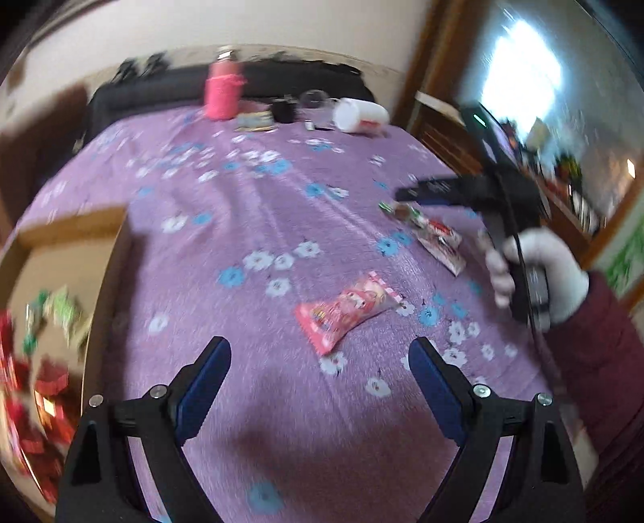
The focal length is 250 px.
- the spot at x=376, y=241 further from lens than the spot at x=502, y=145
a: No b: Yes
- b: Yes
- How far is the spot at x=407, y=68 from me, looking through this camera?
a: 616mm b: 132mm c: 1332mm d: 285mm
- c: 1332mm
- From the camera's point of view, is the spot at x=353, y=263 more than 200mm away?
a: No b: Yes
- b: Yes
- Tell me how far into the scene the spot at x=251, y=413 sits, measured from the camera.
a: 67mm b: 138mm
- b: 138mm
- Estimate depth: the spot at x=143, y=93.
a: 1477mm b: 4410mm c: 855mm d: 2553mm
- c: 855mm
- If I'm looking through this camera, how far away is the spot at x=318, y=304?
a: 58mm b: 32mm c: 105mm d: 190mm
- d: 190mm
